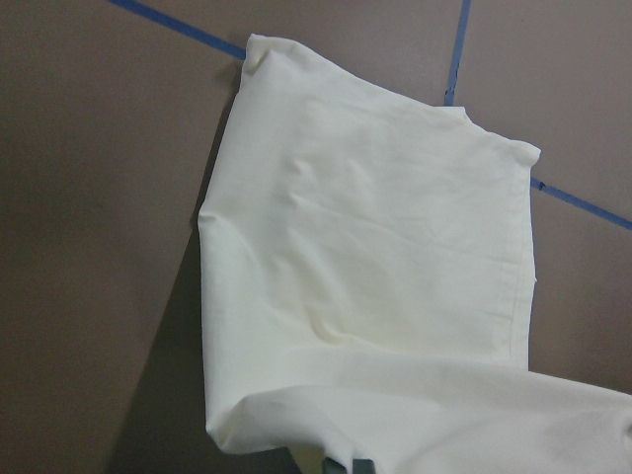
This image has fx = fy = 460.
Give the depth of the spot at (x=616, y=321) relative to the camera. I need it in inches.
19.3

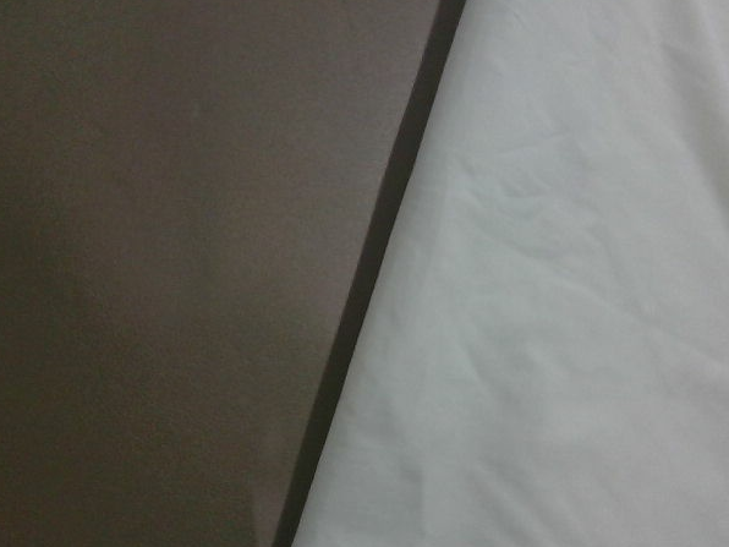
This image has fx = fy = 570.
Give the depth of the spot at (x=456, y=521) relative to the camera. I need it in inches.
7.3

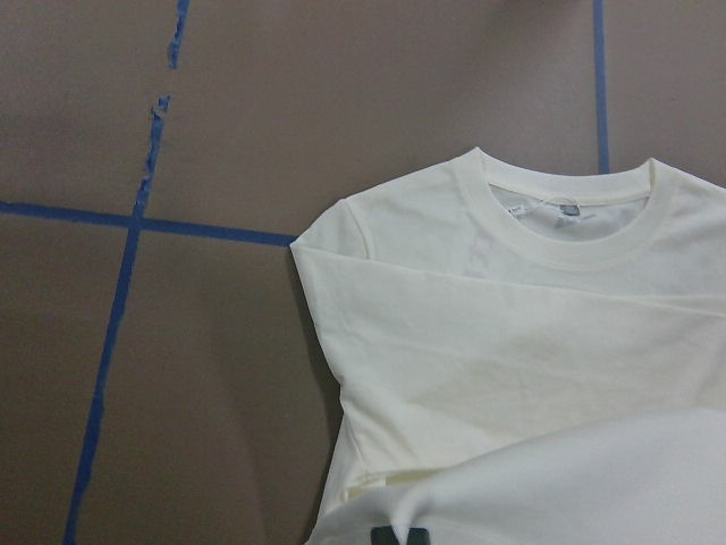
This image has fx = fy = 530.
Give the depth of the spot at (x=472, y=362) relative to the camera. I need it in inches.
16.6

